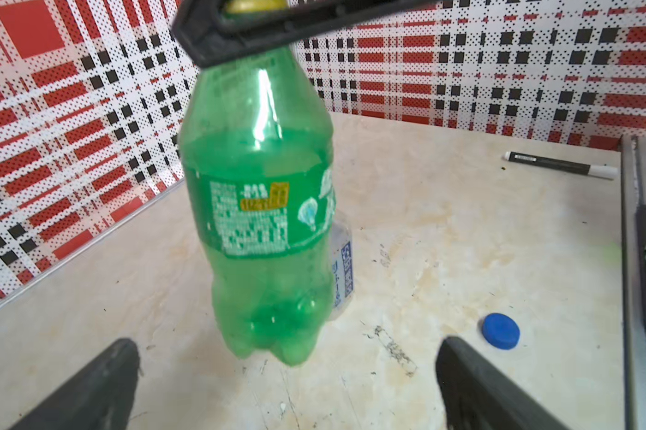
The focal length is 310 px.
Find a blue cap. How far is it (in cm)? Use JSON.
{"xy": [501, 330], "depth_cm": 32.6}
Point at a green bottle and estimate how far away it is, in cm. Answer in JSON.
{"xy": [259, 203], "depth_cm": 10.7}
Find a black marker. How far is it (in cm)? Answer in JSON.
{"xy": [556, 165], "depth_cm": 52.1}
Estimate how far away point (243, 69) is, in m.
0.10
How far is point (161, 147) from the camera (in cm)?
72.1
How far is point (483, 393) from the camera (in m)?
0.07
